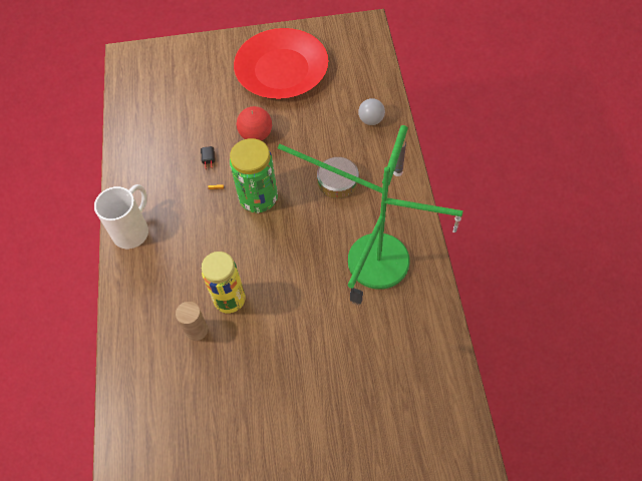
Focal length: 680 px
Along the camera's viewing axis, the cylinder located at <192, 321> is 1.17 m out.
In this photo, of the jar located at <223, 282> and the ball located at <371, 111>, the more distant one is the ball.
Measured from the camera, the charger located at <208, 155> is 1.43 m away.
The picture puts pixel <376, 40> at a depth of 1.60 m.
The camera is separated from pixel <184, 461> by 1.14 m.
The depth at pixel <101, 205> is 1.29 m.
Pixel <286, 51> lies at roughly 1.58 m from the camera.
